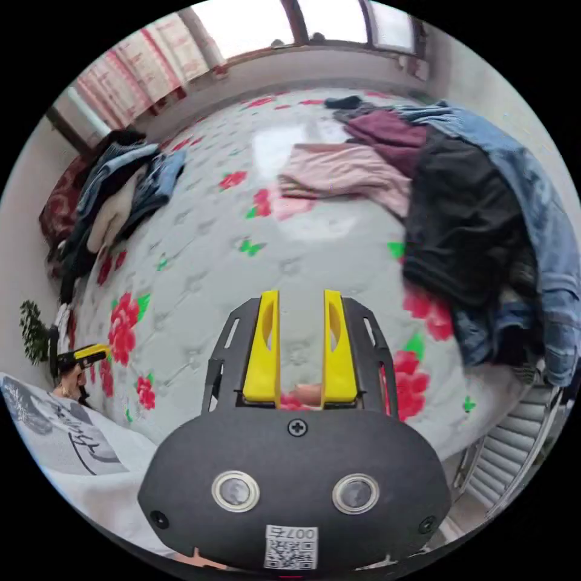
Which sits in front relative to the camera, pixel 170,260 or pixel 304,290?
pixel 304,290
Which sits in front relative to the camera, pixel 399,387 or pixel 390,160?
pixel 399,387
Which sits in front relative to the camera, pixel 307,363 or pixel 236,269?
pixel 307,363
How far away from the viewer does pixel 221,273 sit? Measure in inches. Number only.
13.5
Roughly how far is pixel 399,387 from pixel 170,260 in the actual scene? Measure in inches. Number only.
23.3
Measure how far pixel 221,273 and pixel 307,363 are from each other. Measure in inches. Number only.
9.8
